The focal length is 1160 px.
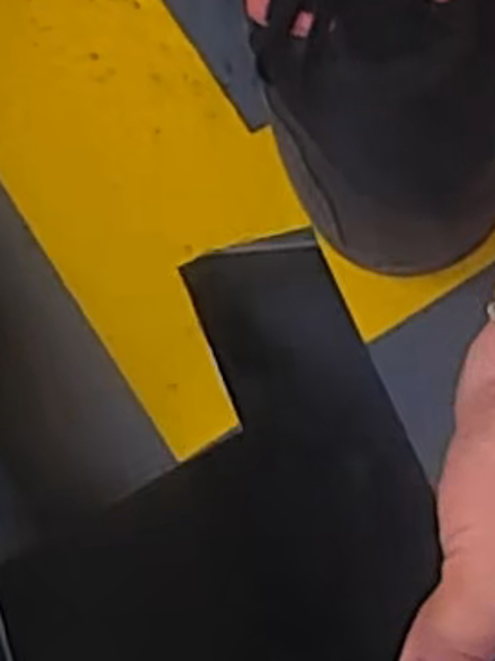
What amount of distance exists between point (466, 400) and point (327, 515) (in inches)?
2.16

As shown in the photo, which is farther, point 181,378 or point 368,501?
point 181,378

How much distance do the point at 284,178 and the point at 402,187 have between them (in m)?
0.066

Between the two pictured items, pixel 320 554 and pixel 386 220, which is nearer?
pixel 320 554

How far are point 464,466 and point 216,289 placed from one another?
92 millimetres

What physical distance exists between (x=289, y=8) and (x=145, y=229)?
0.114 meters

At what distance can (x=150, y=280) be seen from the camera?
0.493m

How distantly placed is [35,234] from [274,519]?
0.195 meters

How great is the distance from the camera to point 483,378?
13.59 inches

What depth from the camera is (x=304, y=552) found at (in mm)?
359

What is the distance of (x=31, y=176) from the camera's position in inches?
19.57

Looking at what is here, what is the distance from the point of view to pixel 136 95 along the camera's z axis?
0.509 meters

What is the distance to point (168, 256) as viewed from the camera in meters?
0.494

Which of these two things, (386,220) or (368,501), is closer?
(368,501)

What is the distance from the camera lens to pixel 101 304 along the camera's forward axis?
19.31 inches

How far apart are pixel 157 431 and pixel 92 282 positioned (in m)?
0.070

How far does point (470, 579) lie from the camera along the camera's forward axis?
32.4 cm

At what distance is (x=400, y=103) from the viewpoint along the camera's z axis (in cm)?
45.0

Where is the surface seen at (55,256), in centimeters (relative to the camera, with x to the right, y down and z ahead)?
(-8.3, -3.2, 49.2)

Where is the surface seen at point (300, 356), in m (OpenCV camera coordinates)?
(0.016, 0.008, 0.363)

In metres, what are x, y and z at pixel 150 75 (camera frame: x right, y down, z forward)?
(-0.043, -0.114, 0.510)
